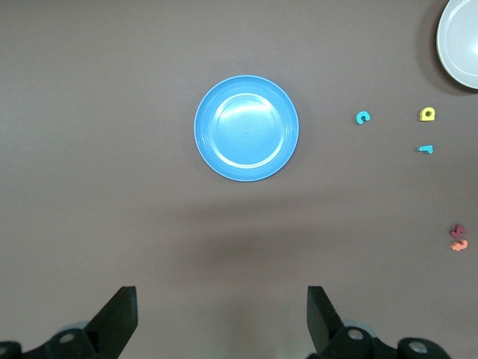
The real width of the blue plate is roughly 0.197 m.
